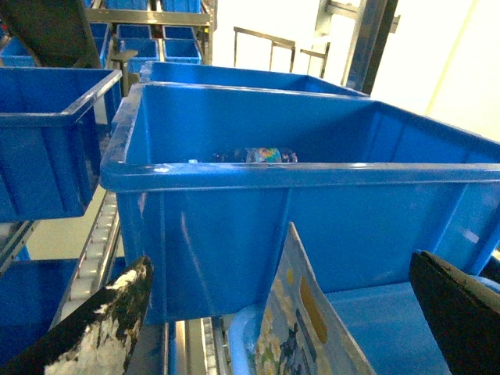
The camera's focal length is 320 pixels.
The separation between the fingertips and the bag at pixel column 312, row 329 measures 11 centimetres.
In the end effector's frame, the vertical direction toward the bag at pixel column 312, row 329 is down.
